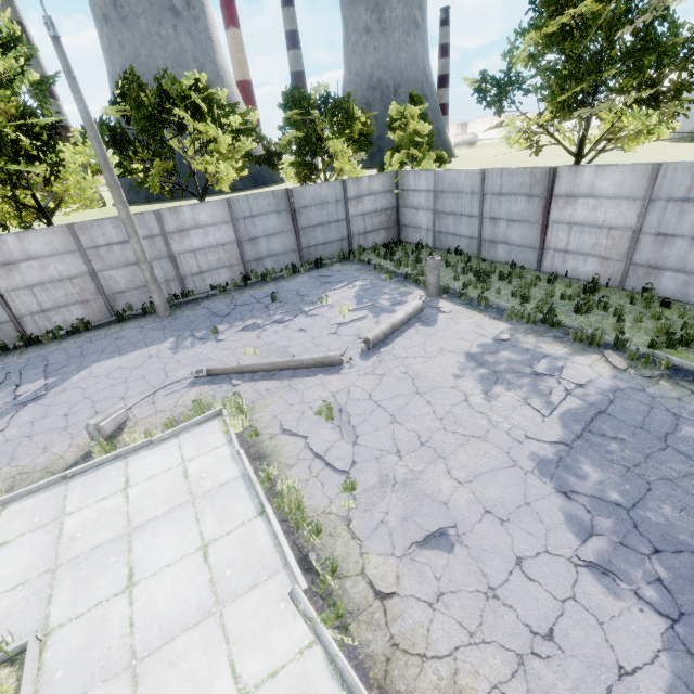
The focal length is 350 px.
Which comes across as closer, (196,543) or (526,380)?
(196,543)

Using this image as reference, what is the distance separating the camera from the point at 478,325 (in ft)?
33.9

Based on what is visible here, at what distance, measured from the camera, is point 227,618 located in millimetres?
4383

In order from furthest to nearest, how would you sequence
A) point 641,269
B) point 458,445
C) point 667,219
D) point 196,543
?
point 641,269
point 667,219
point 458,445
point 196,543

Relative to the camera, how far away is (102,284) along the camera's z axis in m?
13.7

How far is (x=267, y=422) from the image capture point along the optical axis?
7586mm

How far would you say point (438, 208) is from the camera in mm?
16953

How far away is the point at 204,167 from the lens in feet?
69.8

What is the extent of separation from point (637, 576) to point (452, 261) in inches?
534

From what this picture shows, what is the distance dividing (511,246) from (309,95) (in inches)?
519

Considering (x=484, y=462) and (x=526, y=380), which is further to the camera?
(x=526, y=380)

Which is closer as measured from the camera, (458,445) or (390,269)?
(458,445)

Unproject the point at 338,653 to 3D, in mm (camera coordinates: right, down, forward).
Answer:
(-90, 3398, 3850)

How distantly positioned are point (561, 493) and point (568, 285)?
9.10 meters

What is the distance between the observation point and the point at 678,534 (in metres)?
4.68

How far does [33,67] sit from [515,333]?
94188mm

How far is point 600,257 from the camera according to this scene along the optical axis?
11719mm

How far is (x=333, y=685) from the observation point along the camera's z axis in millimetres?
3725

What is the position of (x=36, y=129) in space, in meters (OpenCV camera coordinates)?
(-12.16, -8.51, 13.58)

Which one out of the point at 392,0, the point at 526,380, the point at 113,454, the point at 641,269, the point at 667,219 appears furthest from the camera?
the point at 392,0

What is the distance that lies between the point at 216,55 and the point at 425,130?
73.1 metres

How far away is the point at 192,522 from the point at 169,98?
63.9 ft

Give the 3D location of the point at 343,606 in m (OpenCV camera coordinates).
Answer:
(-0.05, 3.11, 4.16)
